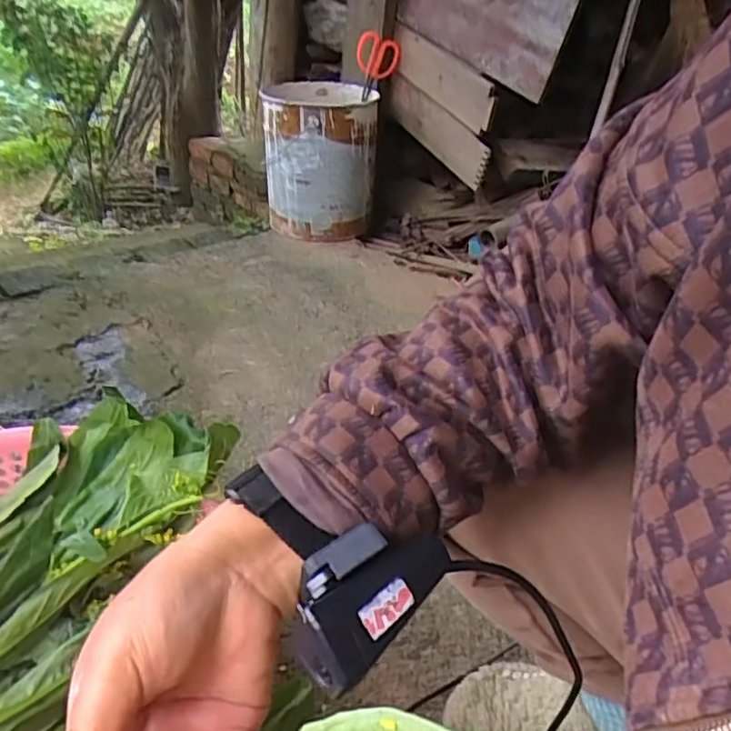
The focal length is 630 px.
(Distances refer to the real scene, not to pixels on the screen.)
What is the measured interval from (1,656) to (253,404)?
62.9 cm

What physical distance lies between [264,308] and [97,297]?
13.19 inches

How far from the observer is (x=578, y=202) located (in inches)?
10.59

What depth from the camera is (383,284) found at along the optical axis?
4.563 ft

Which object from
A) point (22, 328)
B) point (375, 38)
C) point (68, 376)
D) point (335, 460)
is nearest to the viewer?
point (335, 460)

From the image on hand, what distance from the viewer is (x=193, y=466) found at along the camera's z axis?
0.46 metres

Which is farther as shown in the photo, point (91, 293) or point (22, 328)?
point (91, 293)

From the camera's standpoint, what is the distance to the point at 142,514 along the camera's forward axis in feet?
1.45

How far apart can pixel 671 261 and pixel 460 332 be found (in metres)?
0.11

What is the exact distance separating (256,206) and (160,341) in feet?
2.74

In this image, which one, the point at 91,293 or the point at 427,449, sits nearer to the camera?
the point at 427,449

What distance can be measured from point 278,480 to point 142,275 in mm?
1197

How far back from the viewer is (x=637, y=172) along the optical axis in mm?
236

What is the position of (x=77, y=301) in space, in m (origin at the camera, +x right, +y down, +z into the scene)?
(-0.573, -0.128, 1.255)

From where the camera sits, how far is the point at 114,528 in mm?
438

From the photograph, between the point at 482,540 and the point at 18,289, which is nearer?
the point at 482,540

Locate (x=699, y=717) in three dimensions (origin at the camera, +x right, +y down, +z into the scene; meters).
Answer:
(0.098, 0.103, 0.185)

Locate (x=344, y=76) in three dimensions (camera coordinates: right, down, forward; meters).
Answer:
(-0.056, -0.755, 1.650)

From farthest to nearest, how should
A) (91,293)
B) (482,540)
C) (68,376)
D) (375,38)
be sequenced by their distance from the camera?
1. (375,38)
2. (91,293)
3. (68,376)
4. (482,540)

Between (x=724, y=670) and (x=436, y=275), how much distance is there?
4.252 feet

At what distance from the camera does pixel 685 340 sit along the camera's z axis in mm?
212

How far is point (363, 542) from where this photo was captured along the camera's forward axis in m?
0.25

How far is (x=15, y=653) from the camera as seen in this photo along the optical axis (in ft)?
1.31
